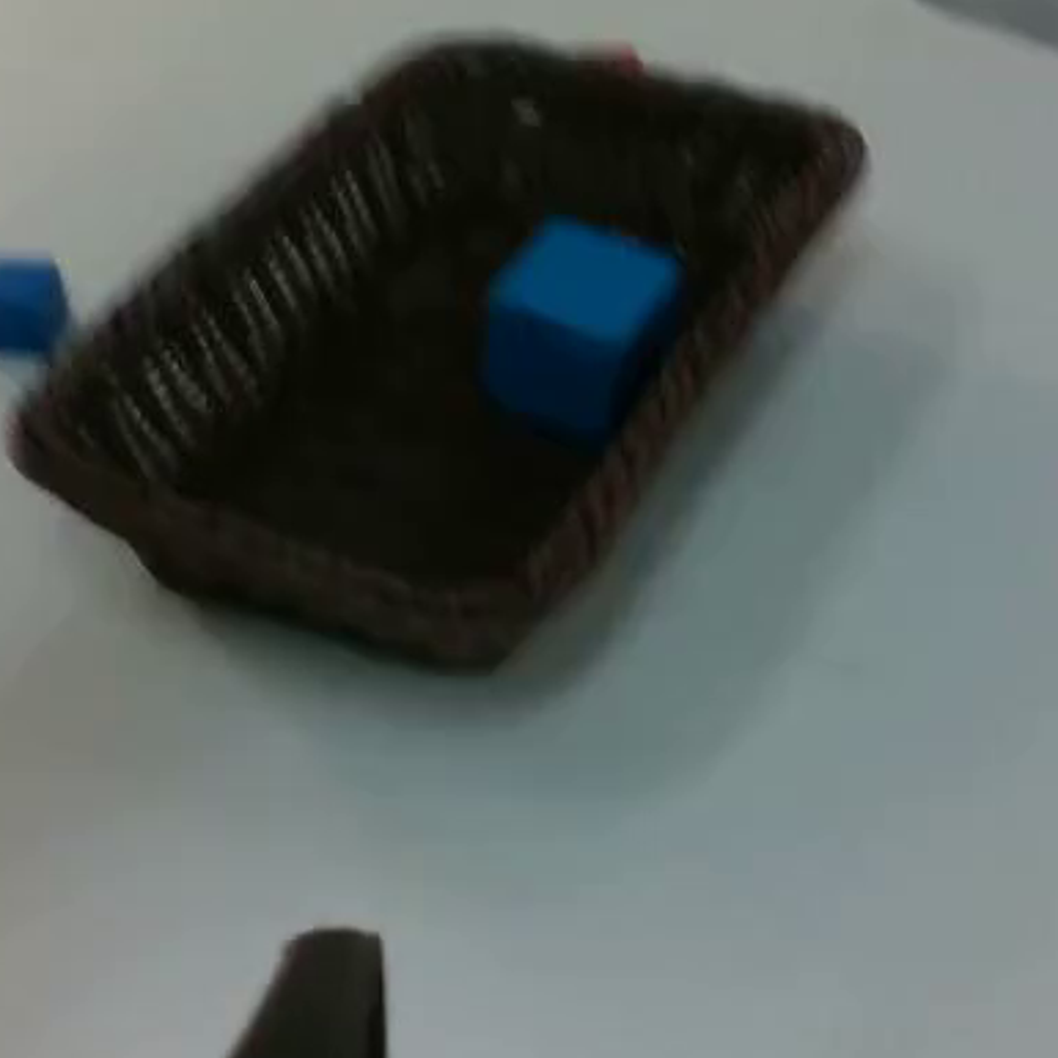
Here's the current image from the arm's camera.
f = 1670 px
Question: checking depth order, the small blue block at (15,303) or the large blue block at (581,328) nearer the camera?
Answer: Going with the large blue block.

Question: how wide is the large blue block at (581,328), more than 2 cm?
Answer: yes

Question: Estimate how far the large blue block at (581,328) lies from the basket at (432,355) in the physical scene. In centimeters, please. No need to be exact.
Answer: roughly 9 cm

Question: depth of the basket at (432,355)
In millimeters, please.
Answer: The basket at (432,355) sits about 614 mm away.

